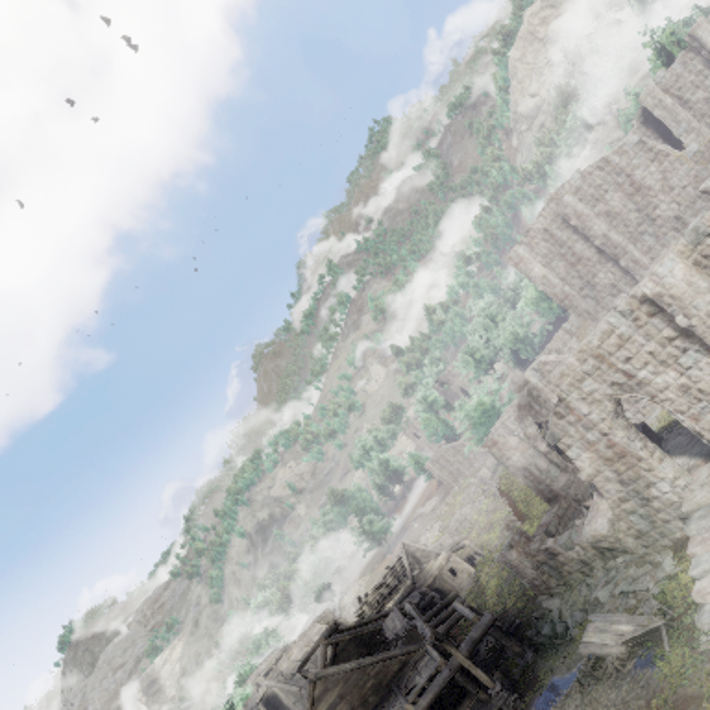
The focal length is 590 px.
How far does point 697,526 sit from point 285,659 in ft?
171

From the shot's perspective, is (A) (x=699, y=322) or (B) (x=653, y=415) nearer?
(A) (x=699, y=322)

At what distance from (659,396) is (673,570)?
6.43m

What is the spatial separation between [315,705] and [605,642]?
14.1 meters

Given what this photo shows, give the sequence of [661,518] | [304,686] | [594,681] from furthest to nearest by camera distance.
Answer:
[304,686] → [661,518] → [594,681]

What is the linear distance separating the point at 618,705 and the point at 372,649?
25.5m

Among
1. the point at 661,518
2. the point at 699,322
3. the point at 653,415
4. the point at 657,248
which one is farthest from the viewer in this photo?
the point at 657,248

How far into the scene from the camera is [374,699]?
26.0 m

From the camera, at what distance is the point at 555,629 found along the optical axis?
75.7 ft

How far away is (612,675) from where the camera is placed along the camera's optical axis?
57.8 ft

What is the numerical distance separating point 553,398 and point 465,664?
1121 cm

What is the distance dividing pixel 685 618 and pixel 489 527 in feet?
141

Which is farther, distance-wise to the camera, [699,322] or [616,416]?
[616,416]

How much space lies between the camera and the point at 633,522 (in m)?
20.6

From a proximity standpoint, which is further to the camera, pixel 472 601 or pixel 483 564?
pixel 483 564

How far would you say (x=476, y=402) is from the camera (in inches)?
2818

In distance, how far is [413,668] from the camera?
1015 inches

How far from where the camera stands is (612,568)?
842 inches

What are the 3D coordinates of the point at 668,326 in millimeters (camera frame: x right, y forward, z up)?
(9261, 16568, 815)

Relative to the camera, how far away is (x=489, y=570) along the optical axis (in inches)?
1515

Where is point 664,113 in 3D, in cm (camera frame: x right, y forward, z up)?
(2071, 3849, 1586)

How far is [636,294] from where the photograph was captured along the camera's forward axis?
658 inches

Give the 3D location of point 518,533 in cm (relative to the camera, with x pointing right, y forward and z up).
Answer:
(750, 2550, -809)
